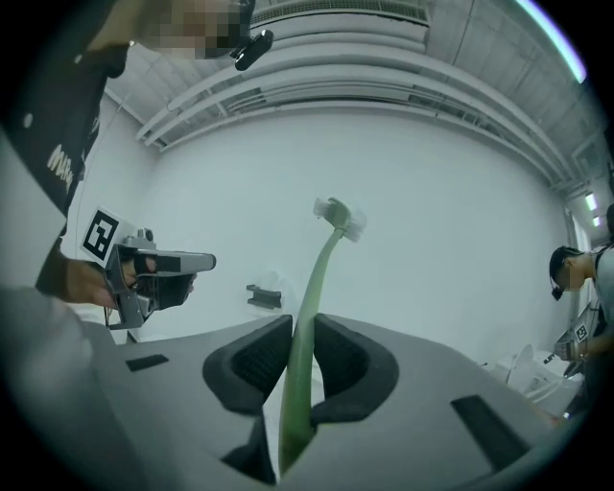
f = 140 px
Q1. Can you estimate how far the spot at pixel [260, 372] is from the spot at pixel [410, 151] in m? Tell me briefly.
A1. Roughly 1.270 meters.

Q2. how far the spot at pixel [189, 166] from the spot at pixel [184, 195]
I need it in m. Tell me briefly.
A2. ~0.368 meters

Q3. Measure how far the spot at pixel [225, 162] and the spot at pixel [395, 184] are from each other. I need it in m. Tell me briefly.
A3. Around 1.284 meters, point to point.

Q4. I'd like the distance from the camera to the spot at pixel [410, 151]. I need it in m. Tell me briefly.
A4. About 0.788 meters.

